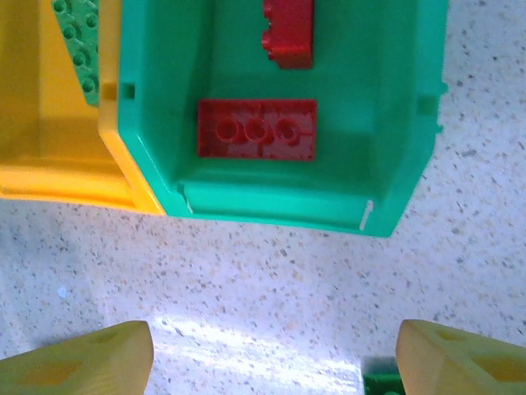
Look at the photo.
side shift to align with the green brick seen at 76,44 - 11.4 cm to the left
side shift to align with the yellow bin seen at 34,130 - 15.8 cm to the left
the yellow bin seen at 34,130 depth value - 22.4 cm
wrist frame vert delta from the gripper axis to the green brick seen at 76,44 - 7.3 cm up
the green brick seen at 76,44 offset from the fingertips along pointing direction - 15.1 cm
